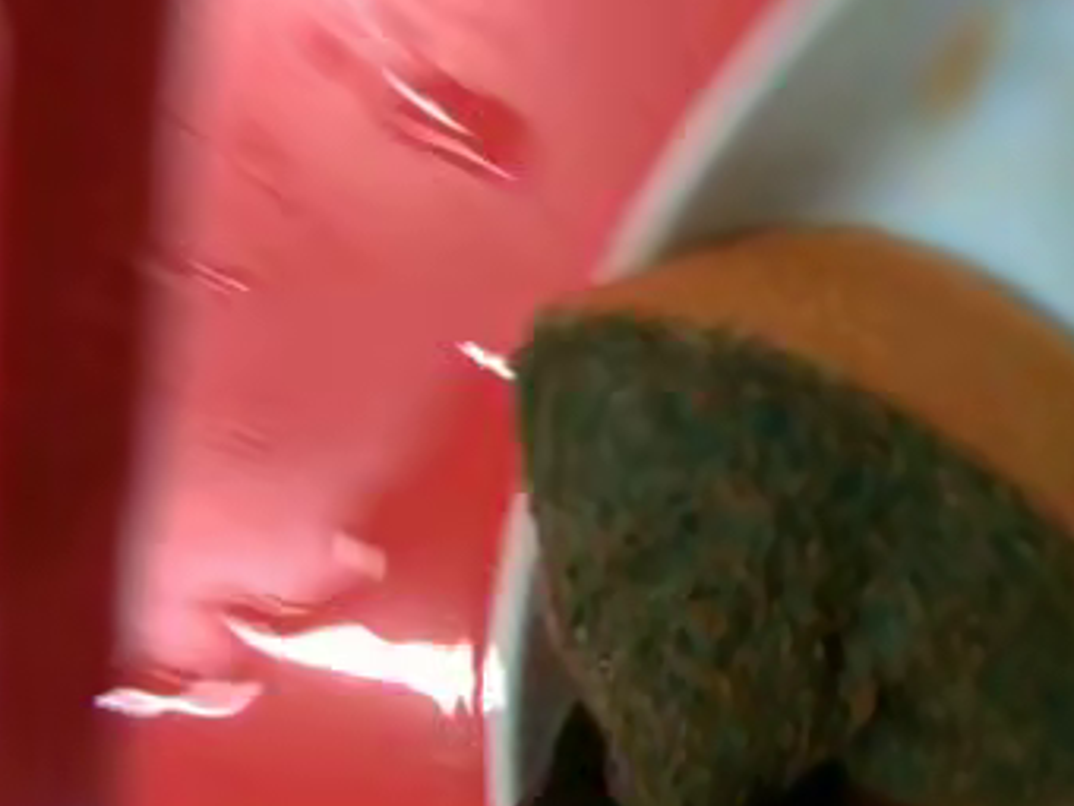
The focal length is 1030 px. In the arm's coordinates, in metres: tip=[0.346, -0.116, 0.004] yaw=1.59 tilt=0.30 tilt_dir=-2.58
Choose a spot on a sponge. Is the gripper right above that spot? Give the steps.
Sponge: pixel (844, 573)
Going straight down, the gripper lands at: (691, 670)
Gap right in the image ≈ 0.015 m
Gap up in the image ≈ 0.023 m
Image right, in the arm's axes = (cos(yaw), sin(yaw)) = (cos(1.59), sin(1.59)) = (-0.019, 1.000)
Image up, in the arm's axes = (-sin(yaw), cos(yaw)) = (-1.000, -0.019)
Move = gap right · image right + gap up · image up = 0.015 · (-0.019, 1.000) + 0.023 · (-1.000, -0.019) = (-0.023, 0.015) m
Target = tip + move = (0.346, -0.116) + (-0.023, 0.015) = (0.323, -0.101) m
Length of the move = √((-0.023)² + 0.015²) = 0.027 m
Lined up (within 0.02 m)? 0.027 ≥ 0.02, so no
